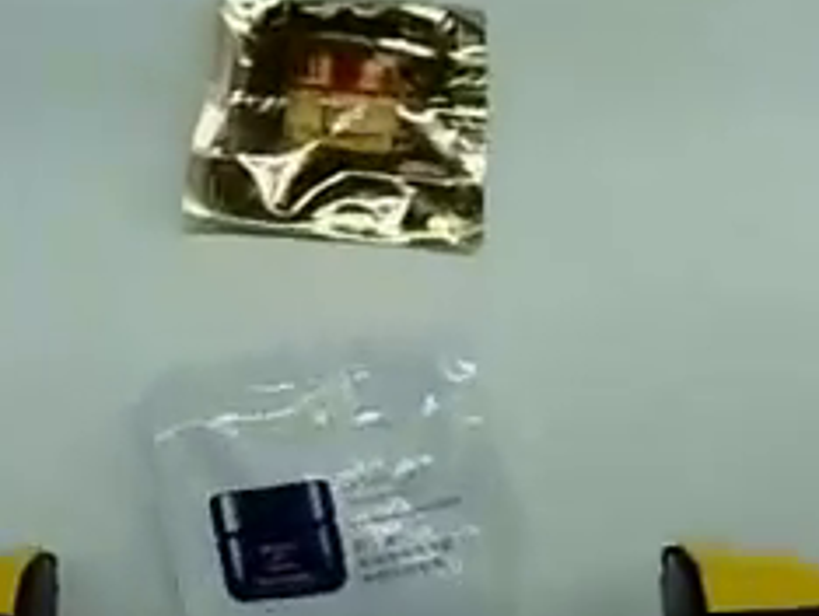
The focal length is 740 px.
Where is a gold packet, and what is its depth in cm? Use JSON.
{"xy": [344, 113], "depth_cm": 16.2}
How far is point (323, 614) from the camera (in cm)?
12.5
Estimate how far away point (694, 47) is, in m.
0.180
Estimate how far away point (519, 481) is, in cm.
13.7
